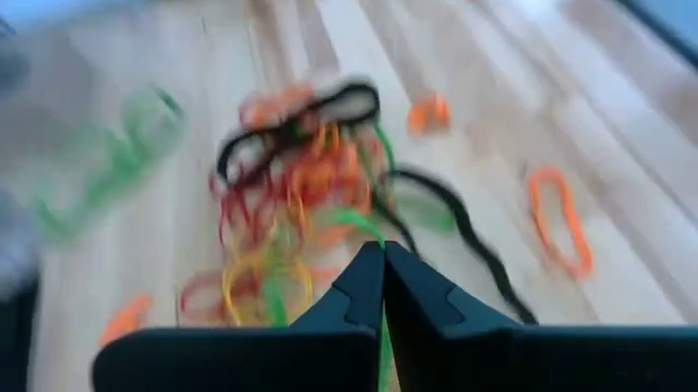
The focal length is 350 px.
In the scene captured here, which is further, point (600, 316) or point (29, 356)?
point (29, 356)

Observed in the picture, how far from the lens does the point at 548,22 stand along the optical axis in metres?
0.339

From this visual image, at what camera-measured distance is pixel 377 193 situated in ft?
0.839

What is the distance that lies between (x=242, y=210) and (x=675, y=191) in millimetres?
310

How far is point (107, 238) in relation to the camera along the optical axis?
27.7 cm

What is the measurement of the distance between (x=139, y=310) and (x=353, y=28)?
1.060 ft

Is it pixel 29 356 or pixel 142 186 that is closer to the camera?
pixel 29 356

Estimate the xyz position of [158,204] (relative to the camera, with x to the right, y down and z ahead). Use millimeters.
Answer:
(-157, 4, 287)

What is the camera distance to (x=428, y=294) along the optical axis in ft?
0.230

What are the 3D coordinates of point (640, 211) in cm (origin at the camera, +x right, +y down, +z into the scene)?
(19.8, 0.9, 23.9)

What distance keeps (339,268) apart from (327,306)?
0.587 ft

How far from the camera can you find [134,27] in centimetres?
41.5

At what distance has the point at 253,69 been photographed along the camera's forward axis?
35.4 centimetres

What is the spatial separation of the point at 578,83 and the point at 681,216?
0.429 ft

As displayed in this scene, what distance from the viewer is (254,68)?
13.93 inches

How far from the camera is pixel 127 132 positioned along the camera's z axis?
0.332 m

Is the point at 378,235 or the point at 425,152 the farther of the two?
the point at 425,152

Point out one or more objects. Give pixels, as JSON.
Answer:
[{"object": "thin green rubber band", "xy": [360, 223]}]
